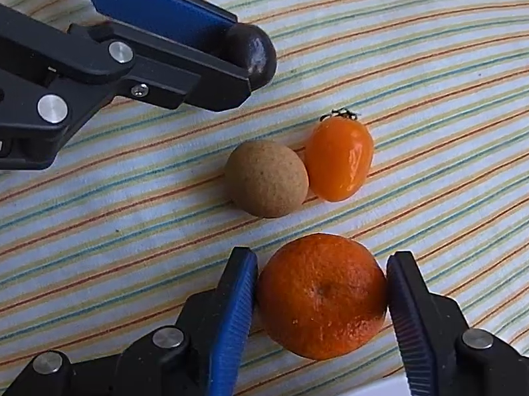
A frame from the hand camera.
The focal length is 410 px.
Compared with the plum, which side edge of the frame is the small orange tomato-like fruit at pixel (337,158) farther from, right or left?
left
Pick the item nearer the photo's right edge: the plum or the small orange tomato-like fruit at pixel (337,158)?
the small orange tomato-like fruit
